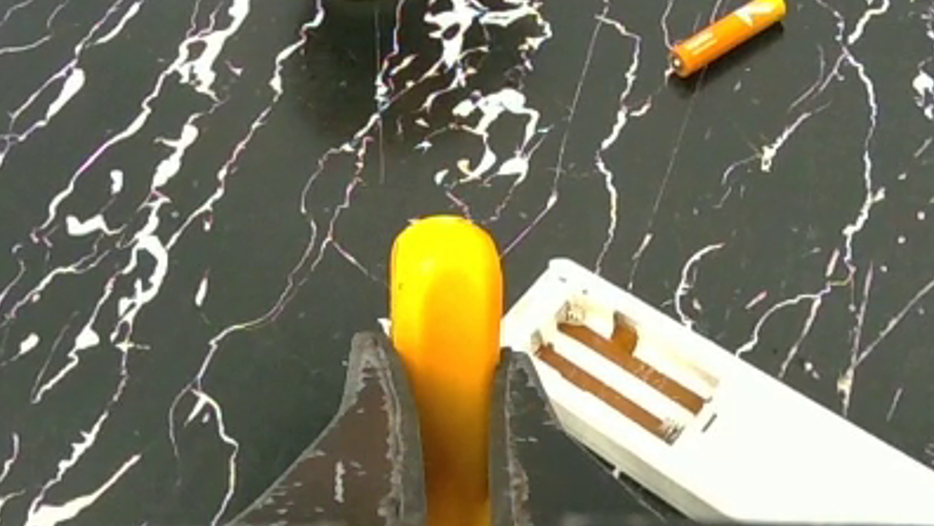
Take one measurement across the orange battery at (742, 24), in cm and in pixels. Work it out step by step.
True size ≈ 4.5 cm
Edges: (672, 66), (784, 0)
Size in pixels = √((784 − 672)² + (66 − 0)²) = 130 px
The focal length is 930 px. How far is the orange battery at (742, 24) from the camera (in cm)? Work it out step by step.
Depth = focal length × true size ÷ size in pixels = 930 × 4.5 ÷ 130 = 32.2 cm
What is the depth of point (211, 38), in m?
0.373
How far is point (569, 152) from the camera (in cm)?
30.0
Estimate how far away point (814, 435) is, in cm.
20.9
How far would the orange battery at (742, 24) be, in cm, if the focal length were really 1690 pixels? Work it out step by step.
Depth = focal length × true size ÷ size in pixels = 1690 × 4.5 ÷ 130 = 58.5 cm
